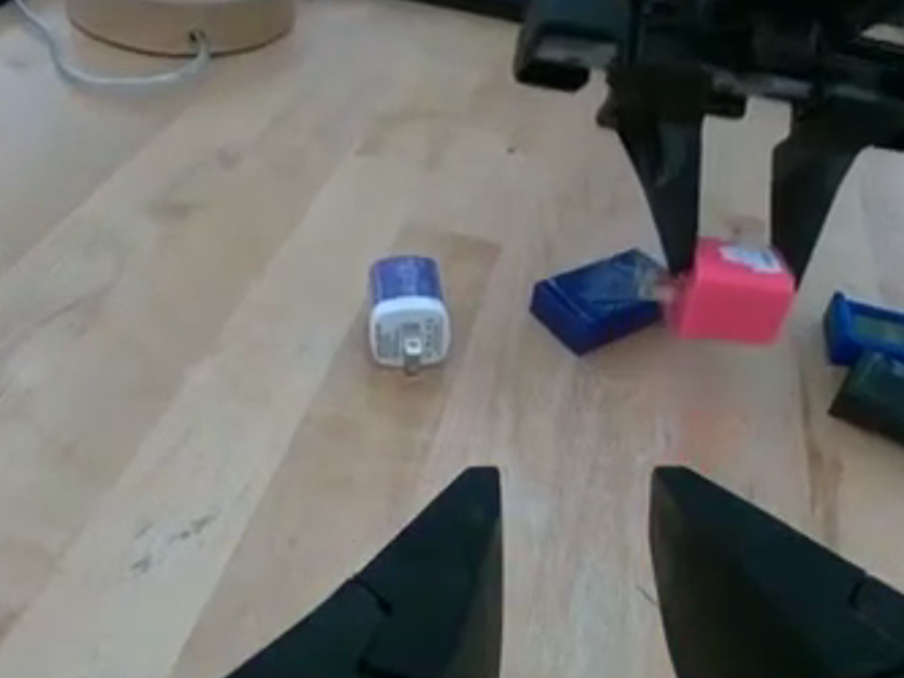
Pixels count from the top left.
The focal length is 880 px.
**gripper aperture needed for the red plug, in cm?**
4.4 centimetres.

